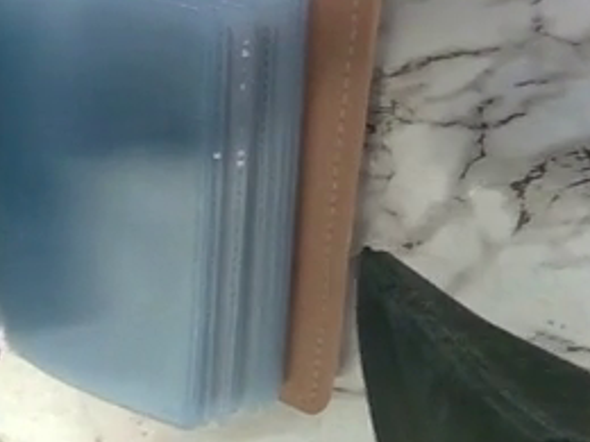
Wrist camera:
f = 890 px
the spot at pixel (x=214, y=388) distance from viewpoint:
19 centimeters.
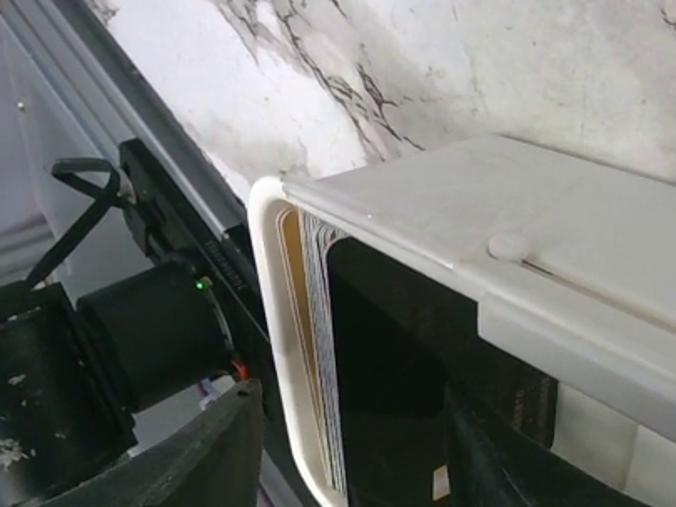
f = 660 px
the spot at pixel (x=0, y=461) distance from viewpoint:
25 centimeters.
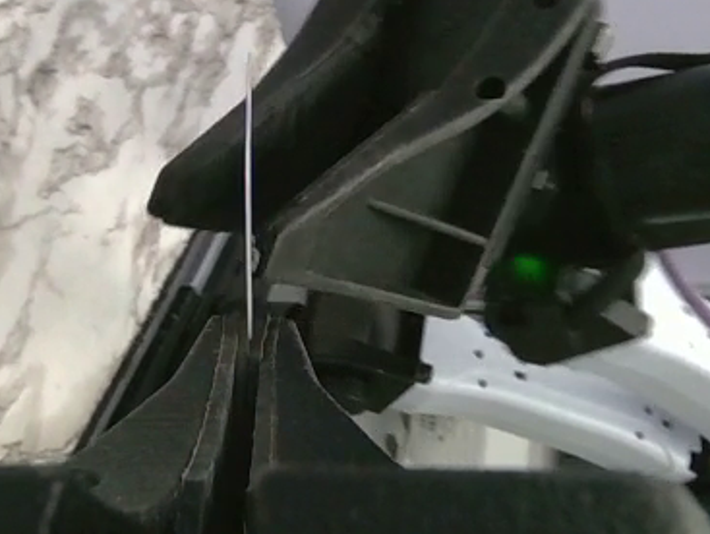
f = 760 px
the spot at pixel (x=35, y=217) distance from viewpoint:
36 centimeters.
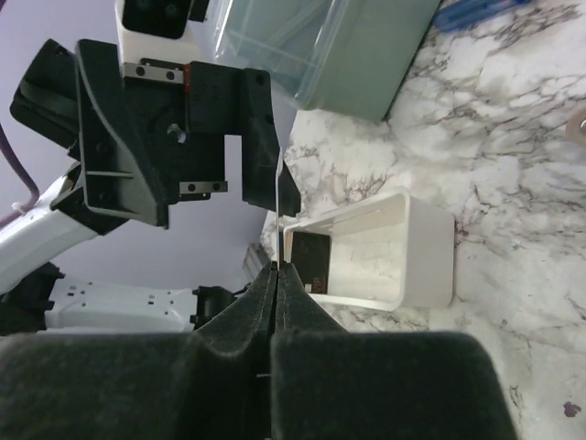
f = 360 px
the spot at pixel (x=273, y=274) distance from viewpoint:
13 centimeters.
